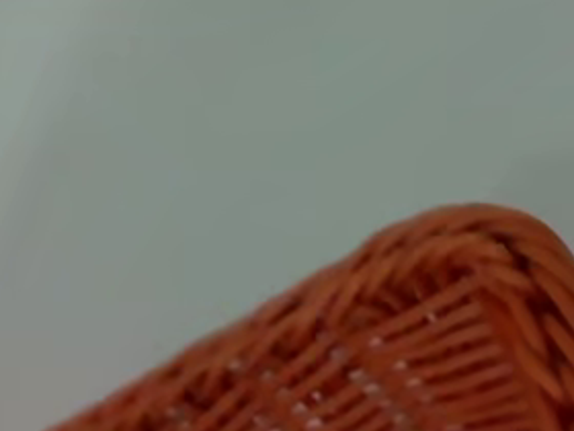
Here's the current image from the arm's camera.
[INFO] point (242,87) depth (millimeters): 488
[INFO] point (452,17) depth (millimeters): 451
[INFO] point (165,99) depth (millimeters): 507
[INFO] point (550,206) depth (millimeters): 400
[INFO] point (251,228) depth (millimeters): 457
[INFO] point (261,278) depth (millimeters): 445
